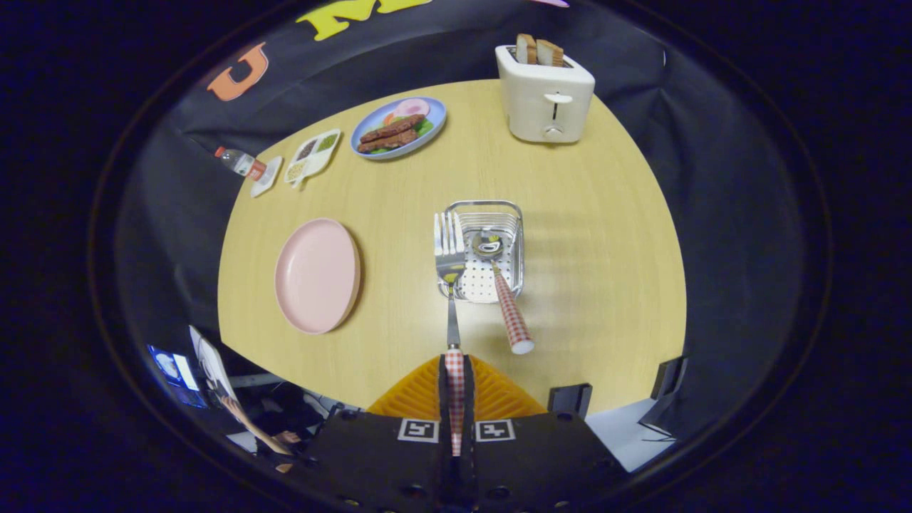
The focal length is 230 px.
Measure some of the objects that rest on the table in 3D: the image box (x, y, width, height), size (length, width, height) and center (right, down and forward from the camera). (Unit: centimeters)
- pink oval plate: [275, 218, 86, 116]; [22.6, 20.2, 2.0]; [-24.9, 3.5, 34.2] cm

